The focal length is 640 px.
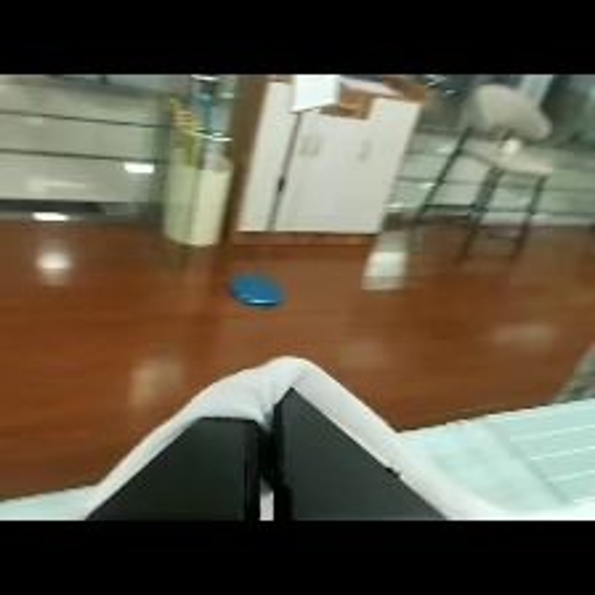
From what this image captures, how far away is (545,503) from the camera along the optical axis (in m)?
1.03

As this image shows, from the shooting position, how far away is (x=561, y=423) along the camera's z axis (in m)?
1.23

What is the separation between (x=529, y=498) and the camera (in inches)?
40.82

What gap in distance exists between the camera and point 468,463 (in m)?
1.08

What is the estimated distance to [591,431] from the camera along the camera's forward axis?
4.027 feet

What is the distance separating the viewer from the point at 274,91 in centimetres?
258.8

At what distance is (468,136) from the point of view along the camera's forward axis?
335.5 centimetres

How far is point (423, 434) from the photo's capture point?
43.85 inches

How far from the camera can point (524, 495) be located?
40.88 inches
